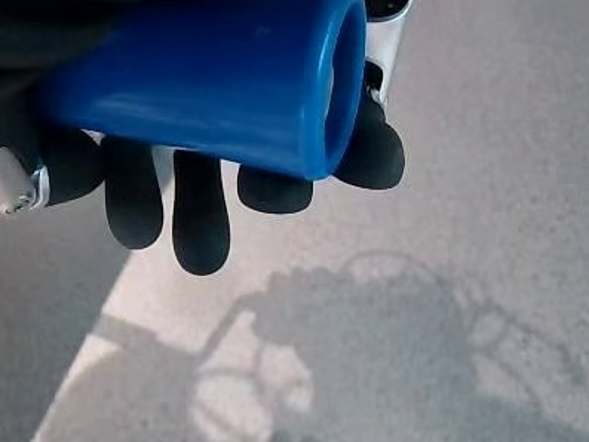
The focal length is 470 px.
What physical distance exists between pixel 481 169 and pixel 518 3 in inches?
12.73

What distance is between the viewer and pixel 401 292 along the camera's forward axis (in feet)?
1.54

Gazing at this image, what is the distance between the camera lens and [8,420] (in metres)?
0.39

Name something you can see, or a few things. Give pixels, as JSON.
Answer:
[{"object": "blue crank grip", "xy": [218, 77]}]

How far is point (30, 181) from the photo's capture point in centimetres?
9.4

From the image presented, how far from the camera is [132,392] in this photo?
1.337 ft

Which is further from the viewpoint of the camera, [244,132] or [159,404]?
[159,404]

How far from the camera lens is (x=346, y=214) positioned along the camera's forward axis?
0.52 meters

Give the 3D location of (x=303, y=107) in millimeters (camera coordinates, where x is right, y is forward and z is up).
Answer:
(1, 80, 19)

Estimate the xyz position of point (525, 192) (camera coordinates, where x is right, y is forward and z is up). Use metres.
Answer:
(0.233, 0.534, 0.030)

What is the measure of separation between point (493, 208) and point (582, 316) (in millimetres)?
124

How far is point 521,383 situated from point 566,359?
4.4 centimetres

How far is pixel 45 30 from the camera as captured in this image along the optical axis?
61 millimetres

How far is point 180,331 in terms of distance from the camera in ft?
1.44

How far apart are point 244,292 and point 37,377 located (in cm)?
21.0

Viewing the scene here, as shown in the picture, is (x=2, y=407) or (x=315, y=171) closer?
(x=315, y=171)

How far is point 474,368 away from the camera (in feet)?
1.42

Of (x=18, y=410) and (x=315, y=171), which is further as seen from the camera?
(x=18, y=410)
